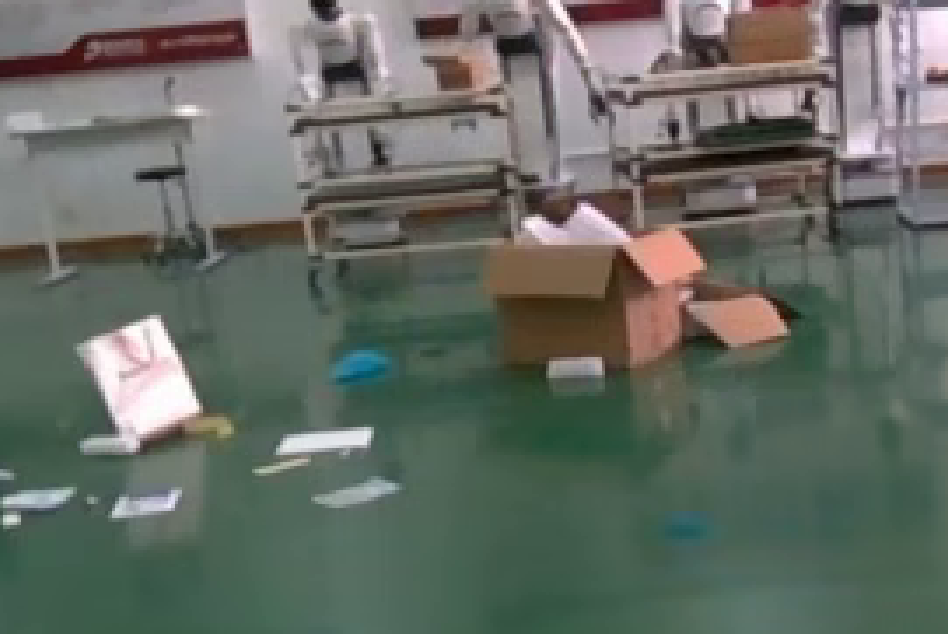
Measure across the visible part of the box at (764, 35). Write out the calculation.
True size ≈ 40.8 cm
Edges: (729, 38), (812, 33)
Apparent size = √((812 − 729)² + (38 − 33)²) = 83 px
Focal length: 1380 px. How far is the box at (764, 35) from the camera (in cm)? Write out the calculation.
Depth = focal length × true size / apparent size = 1380 × 40.8 / 83 = 678.4 cm
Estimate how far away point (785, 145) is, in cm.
679.2
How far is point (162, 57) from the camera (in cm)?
666.4
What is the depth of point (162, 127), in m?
6.779
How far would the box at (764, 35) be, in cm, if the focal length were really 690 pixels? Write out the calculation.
Depth = focal length × true size / apparent size = 690 × 40.8 / 83 = 339.2 cm
